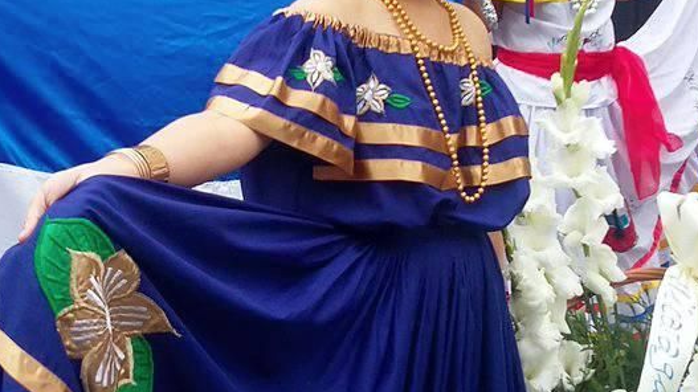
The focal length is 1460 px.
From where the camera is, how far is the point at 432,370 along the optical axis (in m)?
2.44

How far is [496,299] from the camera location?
253cm

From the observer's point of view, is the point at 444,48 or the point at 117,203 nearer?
the point at 117,203

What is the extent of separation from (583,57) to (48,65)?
7.41 feet

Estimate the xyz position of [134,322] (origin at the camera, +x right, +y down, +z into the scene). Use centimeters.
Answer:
(-31, 18, 212)

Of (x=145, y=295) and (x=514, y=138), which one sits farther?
(x=514, y=138)

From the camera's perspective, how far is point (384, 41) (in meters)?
2.46

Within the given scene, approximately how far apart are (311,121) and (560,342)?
743 mm

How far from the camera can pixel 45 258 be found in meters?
2.04

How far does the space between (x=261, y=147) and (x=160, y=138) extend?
17 centimetres

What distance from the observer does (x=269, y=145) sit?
7.89 ft

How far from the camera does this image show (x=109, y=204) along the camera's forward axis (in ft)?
6.93

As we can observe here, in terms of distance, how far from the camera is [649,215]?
5436 millimetres

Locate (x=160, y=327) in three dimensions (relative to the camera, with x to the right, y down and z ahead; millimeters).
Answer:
(-279, 195, 2159)

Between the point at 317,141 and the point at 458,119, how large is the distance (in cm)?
29

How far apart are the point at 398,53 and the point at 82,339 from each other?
76cm

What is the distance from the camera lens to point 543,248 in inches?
108

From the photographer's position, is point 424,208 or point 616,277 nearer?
point 424,208

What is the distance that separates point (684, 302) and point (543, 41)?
2.84m

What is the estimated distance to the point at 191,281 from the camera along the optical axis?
2220 millimetres

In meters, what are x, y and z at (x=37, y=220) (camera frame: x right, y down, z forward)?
(-0.45, 0.04, 2.11)
